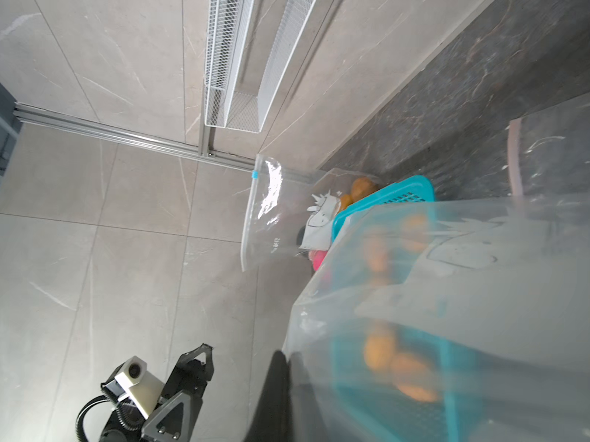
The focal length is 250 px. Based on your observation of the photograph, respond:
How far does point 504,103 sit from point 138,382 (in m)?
0.67

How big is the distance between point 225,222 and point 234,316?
1.001 feet

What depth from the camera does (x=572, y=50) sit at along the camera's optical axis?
0.996 feet

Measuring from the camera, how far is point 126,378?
1.187 feet

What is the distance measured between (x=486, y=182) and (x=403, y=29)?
311mm

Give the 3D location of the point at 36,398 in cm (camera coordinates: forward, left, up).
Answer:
(61.3, 65.1, -41.8)

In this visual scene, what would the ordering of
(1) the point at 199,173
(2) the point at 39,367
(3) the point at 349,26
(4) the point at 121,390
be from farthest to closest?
(1) the point at 199,173 > (2) the point at 39,367 > (3) the point at 349,26 > (4) the point at 121,390

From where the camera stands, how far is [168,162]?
0.87 meters

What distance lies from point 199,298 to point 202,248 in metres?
0.15

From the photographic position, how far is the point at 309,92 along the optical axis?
0.62m

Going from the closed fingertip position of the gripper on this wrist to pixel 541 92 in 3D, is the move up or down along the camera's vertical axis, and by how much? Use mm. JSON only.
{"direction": "up", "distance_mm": 206}

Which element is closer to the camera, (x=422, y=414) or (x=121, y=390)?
(x=422, y=414)

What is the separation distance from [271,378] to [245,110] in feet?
2.01

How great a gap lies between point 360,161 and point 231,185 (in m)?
0.49

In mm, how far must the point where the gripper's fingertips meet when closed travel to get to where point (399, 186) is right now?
354

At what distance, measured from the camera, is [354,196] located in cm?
57.2

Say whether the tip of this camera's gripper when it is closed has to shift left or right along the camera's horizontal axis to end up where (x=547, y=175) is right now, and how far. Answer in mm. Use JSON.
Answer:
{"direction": "right", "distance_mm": 310}

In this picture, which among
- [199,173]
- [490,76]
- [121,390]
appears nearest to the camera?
[121,390]

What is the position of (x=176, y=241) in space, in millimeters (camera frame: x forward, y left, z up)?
(818, 396, -64)

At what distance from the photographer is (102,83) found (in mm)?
638

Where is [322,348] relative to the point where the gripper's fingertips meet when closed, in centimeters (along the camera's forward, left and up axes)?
(1.2, -1.2, 0.0)

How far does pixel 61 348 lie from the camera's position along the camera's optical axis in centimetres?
65.2

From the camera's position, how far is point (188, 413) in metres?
0.35

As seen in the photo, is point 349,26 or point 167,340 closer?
point 349,26

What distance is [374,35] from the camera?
48.4 cm

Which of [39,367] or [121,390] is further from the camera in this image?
[39,367]

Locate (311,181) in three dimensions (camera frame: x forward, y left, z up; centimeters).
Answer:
(50.4, -3.2, 7.6)
